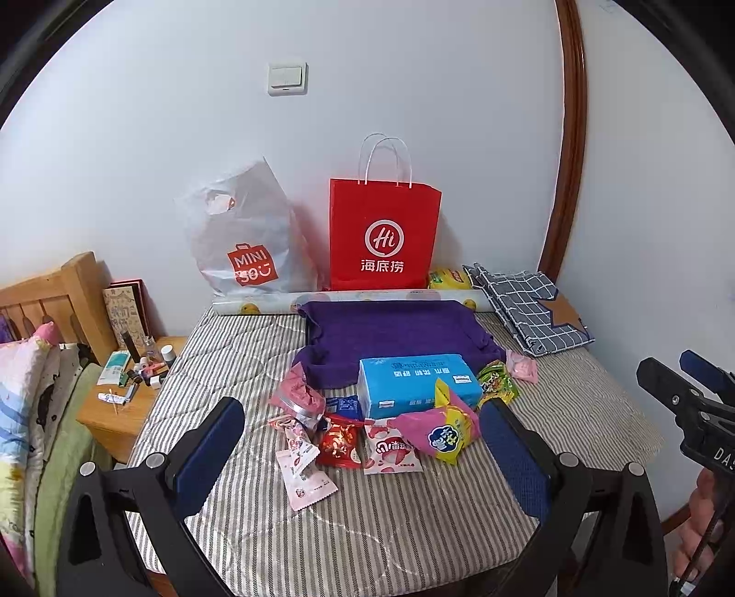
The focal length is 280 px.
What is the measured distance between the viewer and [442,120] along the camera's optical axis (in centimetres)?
54.4

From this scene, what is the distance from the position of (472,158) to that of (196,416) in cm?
80.2

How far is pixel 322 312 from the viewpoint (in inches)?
22.34

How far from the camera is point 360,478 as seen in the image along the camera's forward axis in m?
0.29

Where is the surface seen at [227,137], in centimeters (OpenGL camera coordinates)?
(-31.6, 42.5, -50.5)

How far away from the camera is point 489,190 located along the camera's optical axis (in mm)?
655

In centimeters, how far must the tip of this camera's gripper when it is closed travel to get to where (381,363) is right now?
25.3

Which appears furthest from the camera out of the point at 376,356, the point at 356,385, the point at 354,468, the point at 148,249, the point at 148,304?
the point at 148,304

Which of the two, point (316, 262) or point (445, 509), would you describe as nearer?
point (445, 509)

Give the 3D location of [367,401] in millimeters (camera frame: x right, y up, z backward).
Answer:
(6, -100, -334)

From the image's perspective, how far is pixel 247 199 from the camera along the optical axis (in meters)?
0.45

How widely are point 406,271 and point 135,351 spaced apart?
79.9 centimetres

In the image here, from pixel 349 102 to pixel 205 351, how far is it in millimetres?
612

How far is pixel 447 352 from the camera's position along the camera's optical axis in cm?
50.0

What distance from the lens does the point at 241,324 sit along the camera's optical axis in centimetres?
54.6

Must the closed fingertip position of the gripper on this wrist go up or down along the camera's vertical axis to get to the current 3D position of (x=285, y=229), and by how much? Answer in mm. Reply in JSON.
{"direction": "up", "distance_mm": 212}

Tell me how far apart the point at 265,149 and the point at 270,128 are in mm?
55

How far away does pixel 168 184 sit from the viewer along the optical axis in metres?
0.53

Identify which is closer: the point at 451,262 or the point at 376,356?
the point at 376,356

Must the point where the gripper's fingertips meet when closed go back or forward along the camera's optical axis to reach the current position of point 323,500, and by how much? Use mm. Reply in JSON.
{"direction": "forward", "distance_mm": 127}

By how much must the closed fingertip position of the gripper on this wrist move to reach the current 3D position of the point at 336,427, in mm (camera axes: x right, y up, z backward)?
(-30, -92, -184)

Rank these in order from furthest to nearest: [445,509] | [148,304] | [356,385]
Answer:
[148,304]
[356,385]
[445,509]

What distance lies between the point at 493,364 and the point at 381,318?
254 millimetres

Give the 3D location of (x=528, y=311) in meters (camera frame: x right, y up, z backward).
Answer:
(0.404, 0.019, -0.607)

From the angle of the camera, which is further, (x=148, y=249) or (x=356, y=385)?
(x=148, y=249)

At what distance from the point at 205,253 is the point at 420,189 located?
0.47m

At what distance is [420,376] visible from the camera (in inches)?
14.19
